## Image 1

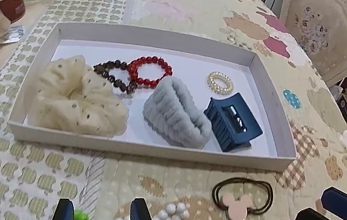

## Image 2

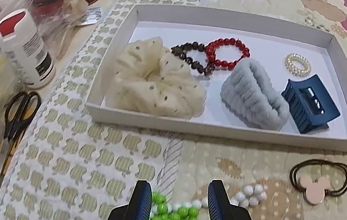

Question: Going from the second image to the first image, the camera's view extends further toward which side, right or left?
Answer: right

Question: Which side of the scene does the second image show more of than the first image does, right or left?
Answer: left

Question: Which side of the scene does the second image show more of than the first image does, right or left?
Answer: left

